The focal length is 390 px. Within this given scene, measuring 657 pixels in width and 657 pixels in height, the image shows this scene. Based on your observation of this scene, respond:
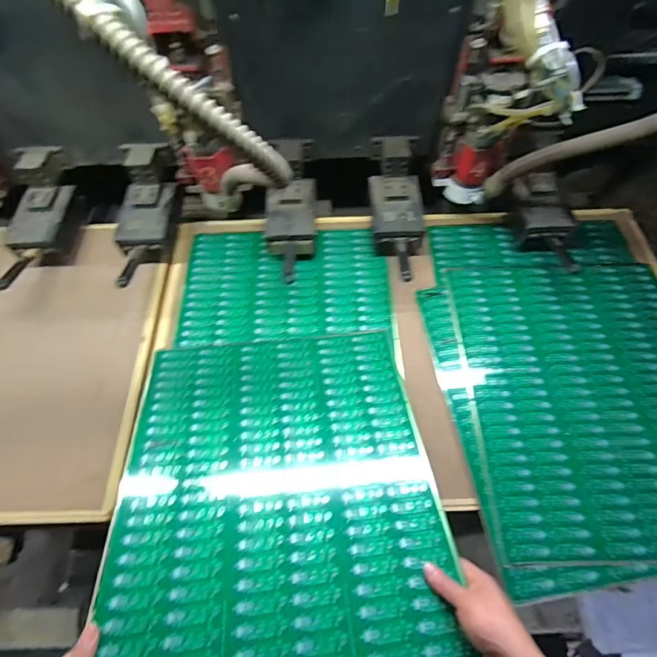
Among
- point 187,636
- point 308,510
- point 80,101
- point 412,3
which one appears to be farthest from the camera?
point 80,101

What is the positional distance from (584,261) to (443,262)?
0.909ft

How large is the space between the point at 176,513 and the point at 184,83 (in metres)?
0.53

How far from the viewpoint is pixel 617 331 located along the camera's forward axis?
2.478ft

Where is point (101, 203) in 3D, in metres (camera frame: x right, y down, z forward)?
(-0.658, -0.362, 1.134)

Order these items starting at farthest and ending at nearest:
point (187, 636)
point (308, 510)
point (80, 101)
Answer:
1. point (80, 101)
2. point (308, 510)
3. point (187, 636)

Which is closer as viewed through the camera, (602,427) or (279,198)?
(602,427)

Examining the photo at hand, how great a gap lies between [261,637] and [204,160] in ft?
2.52

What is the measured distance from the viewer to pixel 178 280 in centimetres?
84.9

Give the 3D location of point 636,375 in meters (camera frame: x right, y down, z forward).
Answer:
(0.567, 0.087, 0.720)

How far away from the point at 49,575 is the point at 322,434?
60.0 centimetres

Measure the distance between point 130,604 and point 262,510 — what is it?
17.8 cm

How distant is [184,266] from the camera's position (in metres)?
0.87

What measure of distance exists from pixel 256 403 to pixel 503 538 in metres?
0.44

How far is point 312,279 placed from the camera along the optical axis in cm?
84.3

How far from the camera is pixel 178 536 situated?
1.678 ft

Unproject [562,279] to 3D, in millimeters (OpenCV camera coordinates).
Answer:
(496, -104, 827)

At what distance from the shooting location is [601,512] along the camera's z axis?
61.3 cm

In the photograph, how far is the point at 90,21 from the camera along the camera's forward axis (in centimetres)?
38.5

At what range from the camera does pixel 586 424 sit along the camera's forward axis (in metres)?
0.67

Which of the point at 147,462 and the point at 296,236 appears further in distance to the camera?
the point at 296,236

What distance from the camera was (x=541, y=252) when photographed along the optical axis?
857 mm

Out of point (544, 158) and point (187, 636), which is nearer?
point (187, 636)
